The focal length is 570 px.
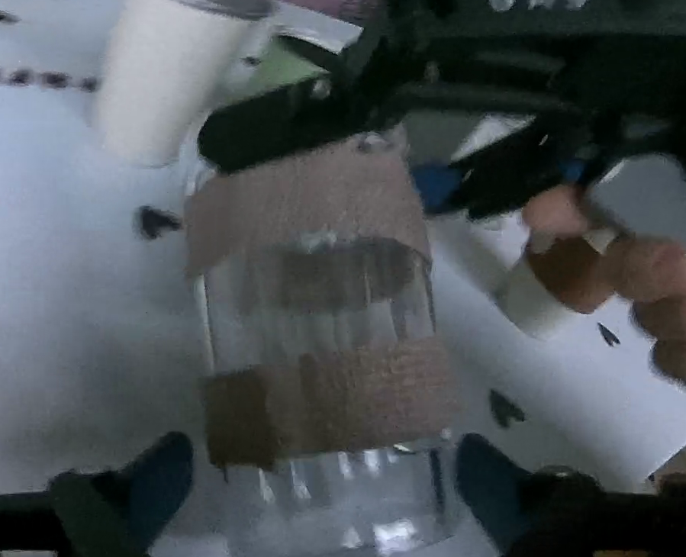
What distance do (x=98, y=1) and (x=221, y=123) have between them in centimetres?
41.5

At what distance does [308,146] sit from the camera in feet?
0.384

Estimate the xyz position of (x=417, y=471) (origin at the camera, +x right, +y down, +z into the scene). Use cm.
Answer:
(1.6, 4.1, 11.5)

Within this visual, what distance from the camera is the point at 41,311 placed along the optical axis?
19.0 centimetres

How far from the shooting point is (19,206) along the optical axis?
21.9 centimetres

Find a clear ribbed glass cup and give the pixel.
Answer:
(326, 349)

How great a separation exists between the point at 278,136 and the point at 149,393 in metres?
0.117

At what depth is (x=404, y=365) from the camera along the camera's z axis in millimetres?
114

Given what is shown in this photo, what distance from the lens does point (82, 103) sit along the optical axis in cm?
29.9

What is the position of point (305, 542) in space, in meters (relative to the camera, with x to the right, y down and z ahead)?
(-0.007, 0.054, 0.108)

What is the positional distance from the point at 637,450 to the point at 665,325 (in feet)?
0.855

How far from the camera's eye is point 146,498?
111 mm

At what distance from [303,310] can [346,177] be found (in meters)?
0.029

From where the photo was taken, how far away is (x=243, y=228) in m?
0.119

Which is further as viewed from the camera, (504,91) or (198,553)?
(198,553)

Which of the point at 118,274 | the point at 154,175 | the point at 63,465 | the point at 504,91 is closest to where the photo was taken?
the point at 504,91

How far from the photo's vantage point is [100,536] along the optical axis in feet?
0.244

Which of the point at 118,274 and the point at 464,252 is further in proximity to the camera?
the point at 464,252
